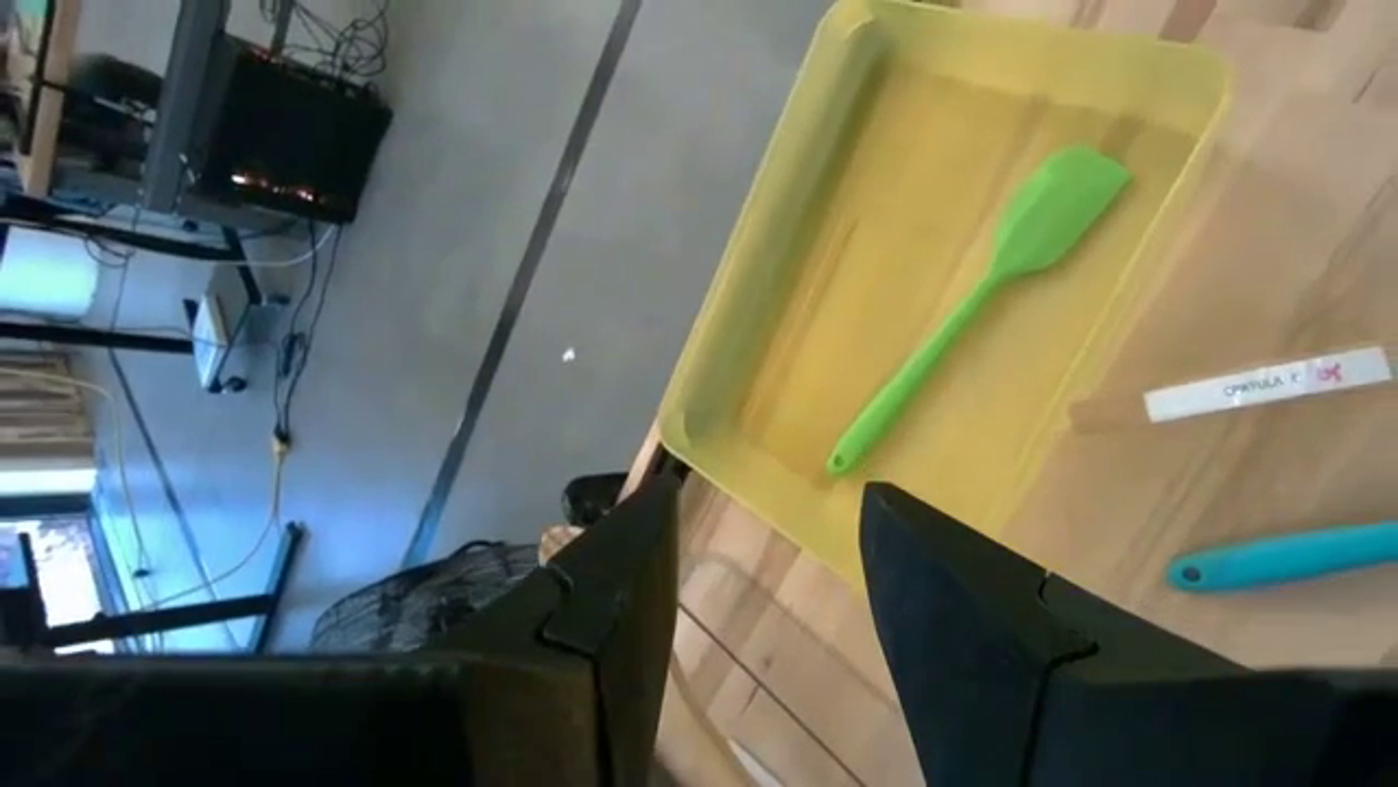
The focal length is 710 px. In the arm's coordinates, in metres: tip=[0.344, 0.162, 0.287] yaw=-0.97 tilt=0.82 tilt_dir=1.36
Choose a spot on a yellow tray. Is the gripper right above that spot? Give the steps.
Yellow tray: at (769, 261)
Going straight down, the gripper lands at: (1081, 540)
Offset right in the picture ~ -0.141 m
Offset up in the picture ~ 0.160 m
Picture right, in the arm's axes = (cos(yaw), sin(yaw)) = (cos(-0.97), sin(-0.97)) = (0.565, -0.825)
Picture up, in the arm's axes = (-sin(yaw), cos(yaw)) = (0.825, 0.565)
Move = offset right * picture right + offset up * picture up = -0.141 * (0.565, -0.825) + 0.160 * (0.825, 0.565) = (0.052, 0.207) m
Goal = tip + move = (0.344, 0.162) + (0.052, 0.207) = (0.396, 0.369) m
Length of the move = sqrt(0.052**2 + 0.207**2) = 0.213 m
Lined up (within 0.02 m)? 0.213 >= 0.02, so no
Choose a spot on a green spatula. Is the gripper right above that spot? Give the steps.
Green spatula: at (1053, 213)
Going straight down, the gripper lands at: (1081, 540)
Offset right in the picture ~ 0.007 m (measured parallel to the ground, though from here the point appears left of the landing spot)
Offset up in the picture ~ 0.152 m
Picture right, in the arm's axes = (cos(yaw), sin(yaw)) = (cos(-0.97), sin(-0.97)) = (0.565, -0.825)
Picture up, in the arm's axes = (-sin(yaw), cos(yaw)) = (0.825, 0.565)
Move = offset right * picture right + offset up * picture up = 0.007 * (0.565, -0.825) + 0.152 * (0.825, 0.565) = (0.129, 0.080) m
Goal = tip + move = (0.344, 0.162) + (0.129, 0.080) = (0.473, 0.242) m
Length of the move = sqrt(0.129**2 + 0.080**2) = 0.152 m
Lined up (within 0.02 m)? 0.152 >= 0.02, so no
